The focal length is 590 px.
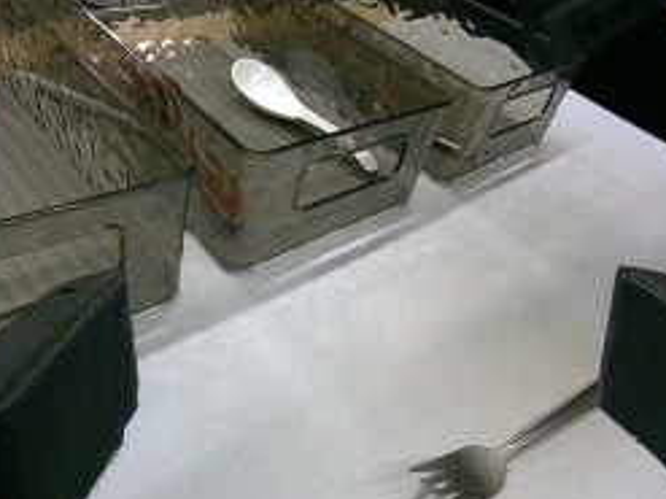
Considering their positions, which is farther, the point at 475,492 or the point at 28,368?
the point at 475,492

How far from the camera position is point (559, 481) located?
0.855 feet

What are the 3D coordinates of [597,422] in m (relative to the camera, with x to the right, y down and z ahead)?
(0.132, 0.086, 0.291)

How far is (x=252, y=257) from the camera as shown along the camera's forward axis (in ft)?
1.015

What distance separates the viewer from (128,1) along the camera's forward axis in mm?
449

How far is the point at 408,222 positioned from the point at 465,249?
0.040 m

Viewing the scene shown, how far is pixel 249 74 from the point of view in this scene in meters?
0.431

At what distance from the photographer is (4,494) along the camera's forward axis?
0.061 m

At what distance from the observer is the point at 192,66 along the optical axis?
1.536 feet

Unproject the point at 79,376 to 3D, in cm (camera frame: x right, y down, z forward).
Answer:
(-3.3, 1.7, 7.6)

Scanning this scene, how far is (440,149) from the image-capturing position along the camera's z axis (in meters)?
0.411

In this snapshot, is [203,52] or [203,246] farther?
[203,52]

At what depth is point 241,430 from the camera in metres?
0.243

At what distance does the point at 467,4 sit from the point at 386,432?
1.356ft

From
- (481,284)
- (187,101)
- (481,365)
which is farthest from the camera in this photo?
(481,284)

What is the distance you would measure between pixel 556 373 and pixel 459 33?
0.348 m

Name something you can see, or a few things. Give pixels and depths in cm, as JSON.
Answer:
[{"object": "white spoon", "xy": [273, 87], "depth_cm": 43.6}, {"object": "metal fork", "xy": [481, 465], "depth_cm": 25.5}]

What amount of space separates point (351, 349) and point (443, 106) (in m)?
0.152
